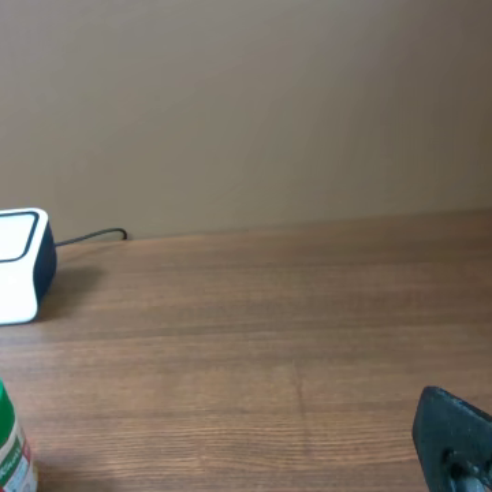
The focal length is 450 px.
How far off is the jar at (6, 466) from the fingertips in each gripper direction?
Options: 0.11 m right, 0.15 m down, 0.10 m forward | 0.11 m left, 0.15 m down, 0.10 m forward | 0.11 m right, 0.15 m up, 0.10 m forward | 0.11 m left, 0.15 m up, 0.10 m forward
0.11 m left, 0.15 m down, 0.10 m forward
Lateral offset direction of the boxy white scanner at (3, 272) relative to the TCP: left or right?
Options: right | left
left
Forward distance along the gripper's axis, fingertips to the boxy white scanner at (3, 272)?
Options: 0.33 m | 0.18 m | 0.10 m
0.33 m
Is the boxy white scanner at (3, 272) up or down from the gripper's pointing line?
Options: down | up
down
